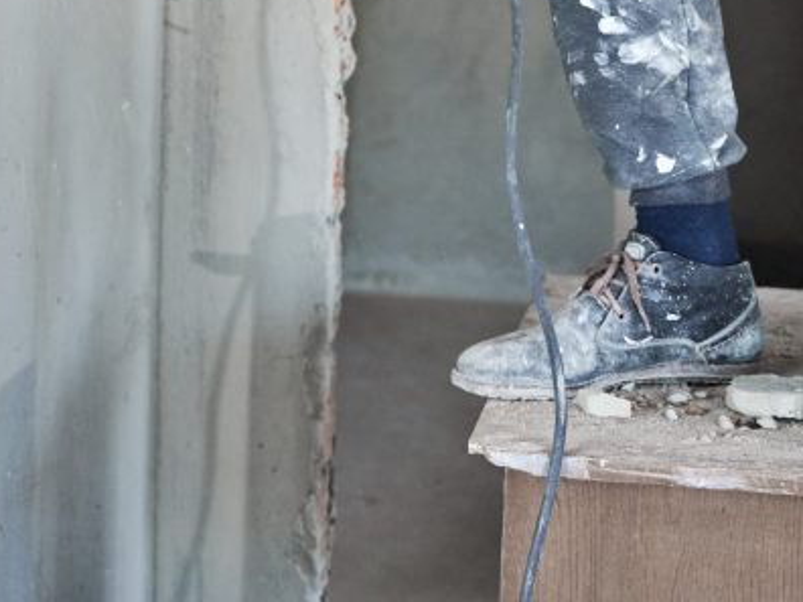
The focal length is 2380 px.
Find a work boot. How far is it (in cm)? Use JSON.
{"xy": [627, 329], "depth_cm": 221.3}
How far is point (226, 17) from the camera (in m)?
2.675
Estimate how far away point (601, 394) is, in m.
2.181
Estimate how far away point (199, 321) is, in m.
2.698
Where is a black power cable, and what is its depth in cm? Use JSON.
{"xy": [524, 248], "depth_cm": 216.7}
